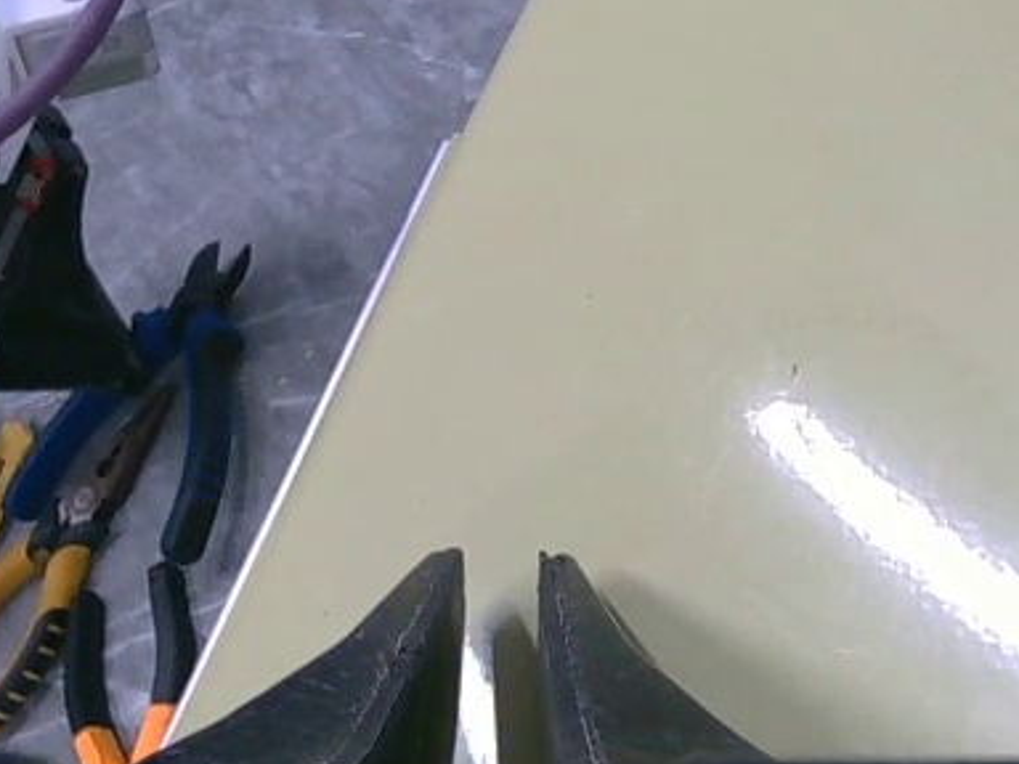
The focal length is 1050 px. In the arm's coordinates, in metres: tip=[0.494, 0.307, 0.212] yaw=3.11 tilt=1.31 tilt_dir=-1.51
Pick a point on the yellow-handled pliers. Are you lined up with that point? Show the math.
Yellow-handled pliers: pixel (70, 534)
Spot straight below the gripper: (519, 596)
Error right in the picture ~ -0.263 m
Error up in the picture ~ 0.099 m
Picture right, in the arm's axes = (cos(yaw), sin(yaw)) = (cos(3.11), sin(3.11)) = (-1.000, 0.032)
Picture up, in the arm's axes = (-sin(yaw), cos(yaw)) = (-0.032, -1.000)
Move = error right * picture right + error up * picture up = -0.263 * (-1.000, 0.032) + 0.099 * (-0.032, -1.000) = (0.260, -0.107) m
New position = tip + move = (0.494, 0.307) + (0.260, -0.107) = (0.754, 0.200) m
Distance to move = sqrt(0.260**2 + (-0.107)**2) = 0.281 m
Lined up (within 0.02 m)? 0.281 >= 0.02, so no
